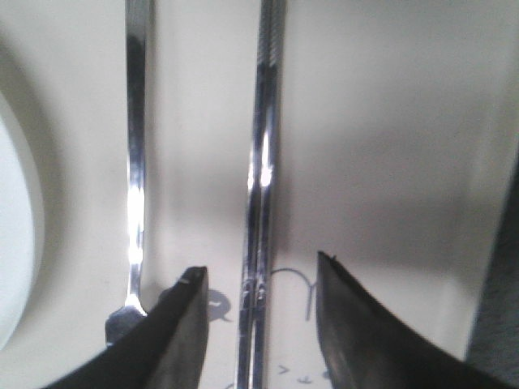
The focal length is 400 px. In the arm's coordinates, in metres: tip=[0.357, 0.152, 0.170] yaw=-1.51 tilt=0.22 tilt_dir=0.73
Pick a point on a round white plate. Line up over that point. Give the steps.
Round white plate: pixel (20, 194)
Where the gripper would land: (282, 239)
Gap right in the image ≈ -0.104 m
Gap up in the image ≈ 0.022 m
Image right, in the arm's axes = (cos(yaw), sin(yaw)) = (cos(-1.51), sin(-1.51)) = (0.061, -0.998)
Image up, in the arm's axes = (-sin(yaw), cos(yaw)) = (0.998, 0.061)
Move = gap right * image right + gap up * image up = -0.104 * (0.061, -0.998) + 0.022 * (0.998, 0.061) = (0.016, 0.105) m
Target = tip + move = (0.357, 0.152) + (0.016, 0.105) = (0.373, 0.257) m
Length of the move = sqrt(0.016^2 + 0.105^2) = 0.106 m
Lined up already (within 0.02 m)? 0.106 >= 0.02, so no
